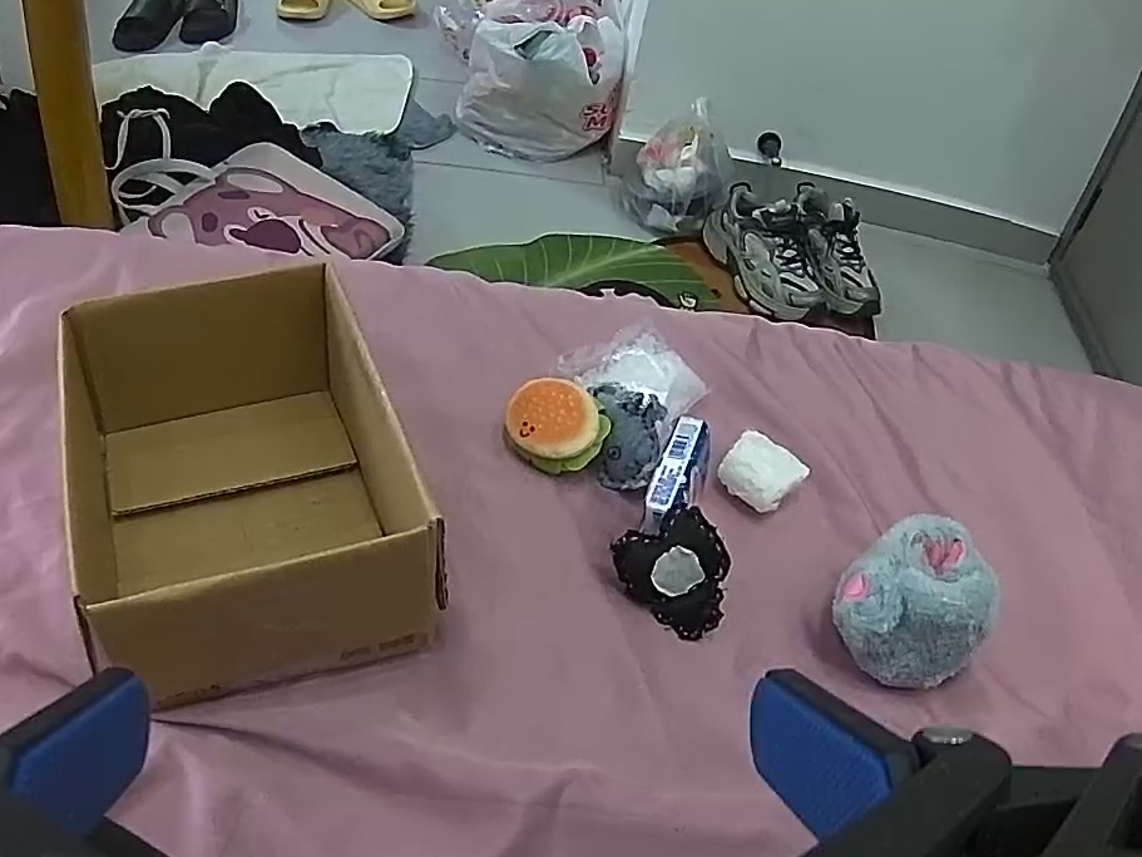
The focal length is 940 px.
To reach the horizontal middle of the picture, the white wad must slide left.
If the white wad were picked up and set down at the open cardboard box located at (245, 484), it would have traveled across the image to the left.
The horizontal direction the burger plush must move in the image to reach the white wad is right.
